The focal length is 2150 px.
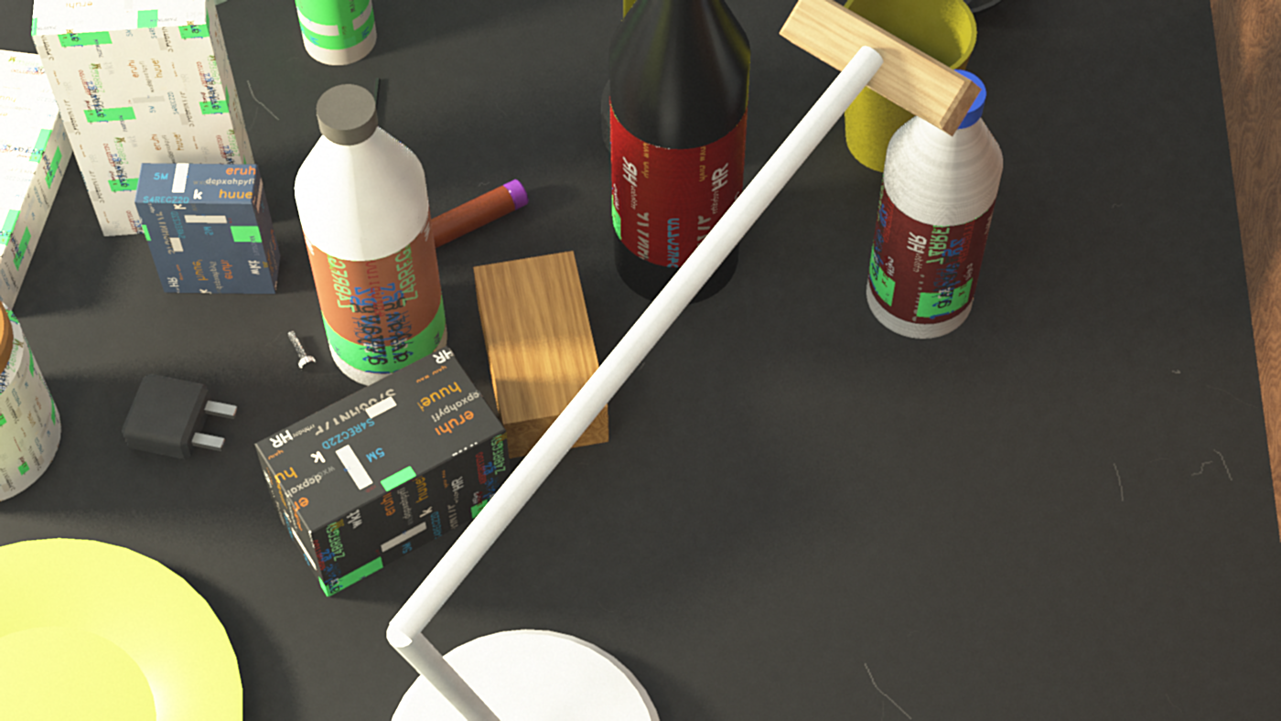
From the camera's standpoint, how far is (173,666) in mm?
1154

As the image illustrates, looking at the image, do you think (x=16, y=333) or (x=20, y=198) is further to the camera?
(x=20, y=198)

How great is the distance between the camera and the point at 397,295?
118.7cm

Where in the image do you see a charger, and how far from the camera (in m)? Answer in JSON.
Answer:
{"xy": [172, 417], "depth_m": 1.225}

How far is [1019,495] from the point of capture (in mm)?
1220

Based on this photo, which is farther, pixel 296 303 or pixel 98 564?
pixel 296 303

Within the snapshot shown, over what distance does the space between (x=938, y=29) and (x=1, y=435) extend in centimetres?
59.8

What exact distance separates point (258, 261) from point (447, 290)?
0.11 m

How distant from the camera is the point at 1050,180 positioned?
4.398 ft

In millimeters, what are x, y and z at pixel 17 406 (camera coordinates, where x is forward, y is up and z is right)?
(1168, -25, -338)

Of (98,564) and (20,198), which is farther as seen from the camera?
(20,198)

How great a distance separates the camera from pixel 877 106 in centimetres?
128.2

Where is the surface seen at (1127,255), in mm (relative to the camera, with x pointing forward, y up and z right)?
(1309, 64, 296)

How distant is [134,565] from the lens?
1.18 metres

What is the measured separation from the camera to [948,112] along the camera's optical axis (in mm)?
956

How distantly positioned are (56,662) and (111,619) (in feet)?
0.12

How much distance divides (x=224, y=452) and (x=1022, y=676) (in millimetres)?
466

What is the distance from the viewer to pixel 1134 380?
4.137 feet
